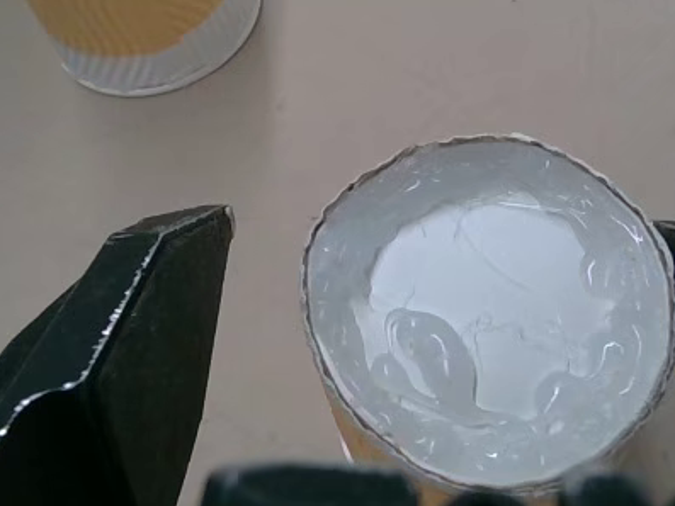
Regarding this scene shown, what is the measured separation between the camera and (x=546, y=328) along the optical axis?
0.090 metres

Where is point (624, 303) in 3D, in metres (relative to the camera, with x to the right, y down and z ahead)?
(0.038, 0.007, 0.088)

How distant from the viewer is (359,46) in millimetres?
214

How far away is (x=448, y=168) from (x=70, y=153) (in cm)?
15.4

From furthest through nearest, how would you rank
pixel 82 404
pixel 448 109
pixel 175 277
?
pixel 448 109 → pixel 175 277 → pixel 82 404

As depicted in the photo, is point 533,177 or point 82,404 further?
point 533,177

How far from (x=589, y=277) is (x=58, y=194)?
0.556ft

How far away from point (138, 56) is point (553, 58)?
0.129m

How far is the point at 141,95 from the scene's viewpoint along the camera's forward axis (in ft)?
0.720

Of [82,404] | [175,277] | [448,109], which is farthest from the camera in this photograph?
[448,109]

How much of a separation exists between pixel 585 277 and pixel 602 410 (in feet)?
0.058

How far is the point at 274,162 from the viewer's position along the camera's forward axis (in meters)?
0.201

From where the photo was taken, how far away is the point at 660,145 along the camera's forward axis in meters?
0.179

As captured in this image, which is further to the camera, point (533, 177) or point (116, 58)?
point (116, 58)

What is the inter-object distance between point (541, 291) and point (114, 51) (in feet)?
0.551

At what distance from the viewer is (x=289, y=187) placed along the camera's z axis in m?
0.196

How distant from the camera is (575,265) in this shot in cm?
8.9

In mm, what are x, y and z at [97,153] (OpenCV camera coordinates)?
(-74, -31, 213)

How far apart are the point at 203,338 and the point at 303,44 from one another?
146 mm

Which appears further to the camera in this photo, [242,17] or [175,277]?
[242,17]

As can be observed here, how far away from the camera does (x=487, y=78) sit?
7.87 inches

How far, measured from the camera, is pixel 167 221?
0.094 metres

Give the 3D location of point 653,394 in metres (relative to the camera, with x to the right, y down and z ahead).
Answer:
(0.039, 0.017, 0.081)
